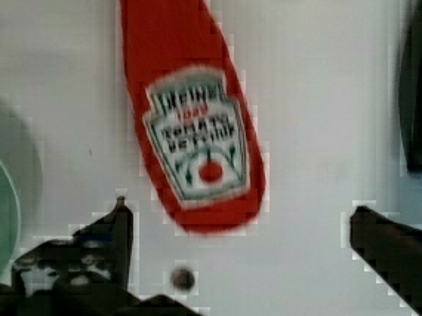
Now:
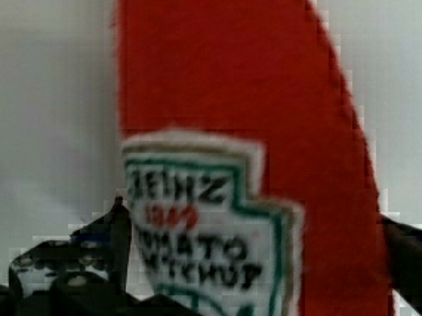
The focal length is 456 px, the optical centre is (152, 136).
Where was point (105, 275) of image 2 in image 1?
on the gripper
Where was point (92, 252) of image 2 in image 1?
on the gripper
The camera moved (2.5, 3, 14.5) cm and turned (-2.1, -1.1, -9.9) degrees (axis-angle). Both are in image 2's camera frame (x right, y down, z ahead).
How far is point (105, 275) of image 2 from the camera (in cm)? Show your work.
In image 1: it moves with the camera, so can't triangulate
Estimated depth: about 10.7 cm
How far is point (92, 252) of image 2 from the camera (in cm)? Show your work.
In image 1: it moves with the camera, so can't triangulate
Estimated depth: about 11.9 cm
